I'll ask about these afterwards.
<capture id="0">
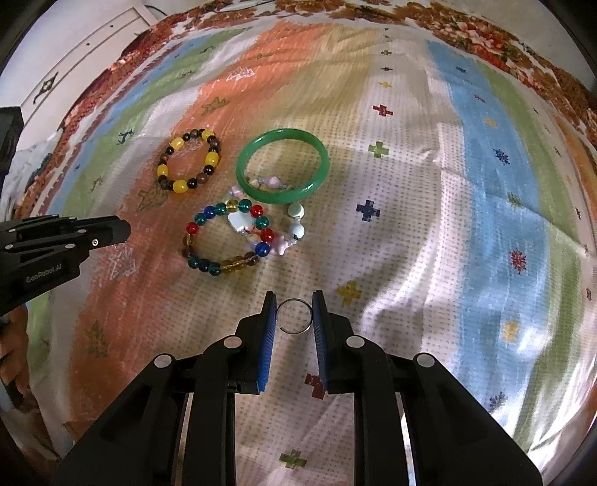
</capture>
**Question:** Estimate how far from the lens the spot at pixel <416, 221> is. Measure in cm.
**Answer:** 14.3 cm

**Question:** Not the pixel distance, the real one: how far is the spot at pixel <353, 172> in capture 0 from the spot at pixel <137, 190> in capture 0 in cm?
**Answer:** 21.0 cm

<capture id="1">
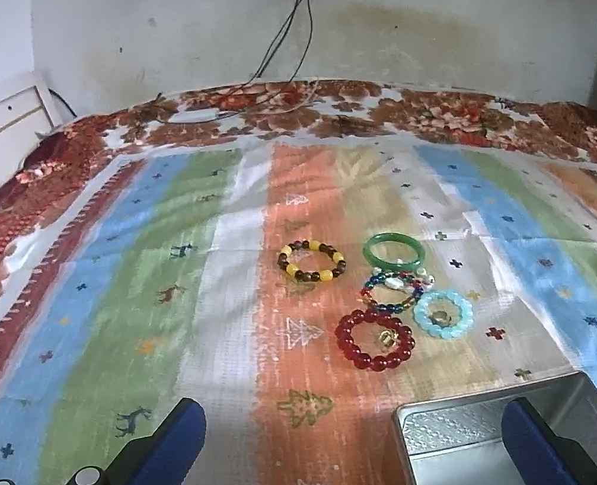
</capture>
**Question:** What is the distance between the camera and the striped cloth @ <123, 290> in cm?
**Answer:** 39.4 cm

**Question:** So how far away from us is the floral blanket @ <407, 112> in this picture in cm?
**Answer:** 96.5 cm

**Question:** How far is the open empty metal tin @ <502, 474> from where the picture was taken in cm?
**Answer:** 18.7 cm

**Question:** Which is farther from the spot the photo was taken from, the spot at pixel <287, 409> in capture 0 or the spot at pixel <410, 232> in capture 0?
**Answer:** the spot at pixel <410, 232> in capture 0

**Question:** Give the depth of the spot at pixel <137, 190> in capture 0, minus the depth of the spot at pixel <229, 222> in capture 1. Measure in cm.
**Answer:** -31.9 cm

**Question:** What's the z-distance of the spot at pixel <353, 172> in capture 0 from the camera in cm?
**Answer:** 16.3 cm

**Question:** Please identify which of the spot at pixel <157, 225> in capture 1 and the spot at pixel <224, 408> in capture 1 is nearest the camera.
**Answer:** the spot at pixel <224, 408> in capture 1

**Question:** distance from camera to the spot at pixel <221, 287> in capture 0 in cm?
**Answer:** 14.7 cm

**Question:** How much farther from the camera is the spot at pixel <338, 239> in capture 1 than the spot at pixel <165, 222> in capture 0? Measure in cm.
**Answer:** 29.3 cm

